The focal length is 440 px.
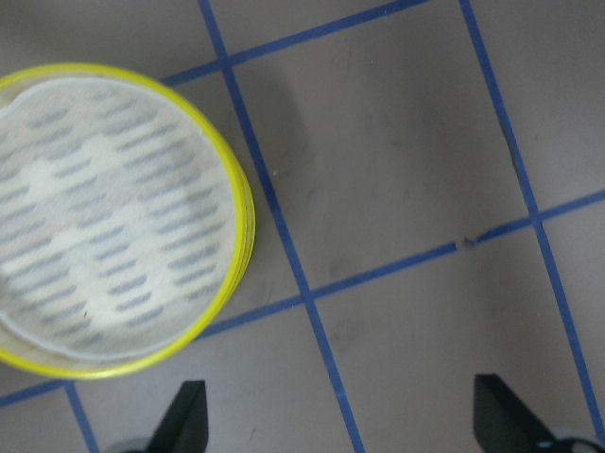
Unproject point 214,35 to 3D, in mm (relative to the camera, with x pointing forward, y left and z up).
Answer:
(408, 88, 176)

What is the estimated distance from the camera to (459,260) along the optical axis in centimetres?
42.6

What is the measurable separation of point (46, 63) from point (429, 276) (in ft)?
1.35

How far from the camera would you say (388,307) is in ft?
1.40

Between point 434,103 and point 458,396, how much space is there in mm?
289

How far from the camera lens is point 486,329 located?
43.0cm

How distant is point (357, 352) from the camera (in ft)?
1.40

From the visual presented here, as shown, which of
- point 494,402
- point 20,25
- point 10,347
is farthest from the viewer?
point 20,25

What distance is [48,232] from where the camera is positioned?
32.5 centimetres

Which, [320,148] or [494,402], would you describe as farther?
[320,148]

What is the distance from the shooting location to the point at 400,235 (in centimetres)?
42.3

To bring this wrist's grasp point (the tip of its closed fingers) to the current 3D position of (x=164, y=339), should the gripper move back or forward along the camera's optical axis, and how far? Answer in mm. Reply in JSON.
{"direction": "forward", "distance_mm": 166}

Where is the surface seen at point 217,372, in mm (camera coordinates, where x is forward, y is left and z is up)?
(421, 87, -144)

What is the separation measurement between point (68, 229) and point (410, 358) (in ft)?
1.06

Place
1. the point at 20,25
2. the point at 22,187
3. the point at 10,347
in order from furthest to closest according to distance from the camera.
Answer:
the point at 20,25, the point at 22,187, the point at 10,347

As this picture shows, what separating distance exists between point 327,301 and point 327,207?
91 mm

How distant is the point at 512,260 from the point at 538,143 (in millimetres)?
115

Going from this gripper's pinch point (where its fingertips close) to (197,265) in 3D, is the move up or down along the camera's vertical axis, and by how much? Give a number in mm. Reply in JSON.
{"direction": "up", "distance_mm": 28}

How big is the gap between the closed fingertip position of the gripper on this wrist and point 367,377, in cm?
28.6

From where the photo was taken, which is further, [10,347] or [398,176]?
[398,176]

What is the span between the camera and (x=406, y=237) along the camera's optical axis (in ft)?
1.39

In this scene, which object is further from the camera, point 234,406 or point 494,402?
point 234,406

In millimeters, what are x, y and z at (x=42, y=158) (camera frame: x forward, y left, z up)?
(322, 197, 49)

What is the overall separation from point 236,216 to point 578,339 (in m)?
0.37

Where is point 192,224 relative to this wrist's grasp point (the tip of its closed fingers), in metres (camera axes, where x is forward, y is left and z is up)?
(0.169, 0.098, 0.060)

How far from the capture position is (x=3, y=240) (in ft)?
1.06

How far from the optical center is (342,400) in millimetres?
427
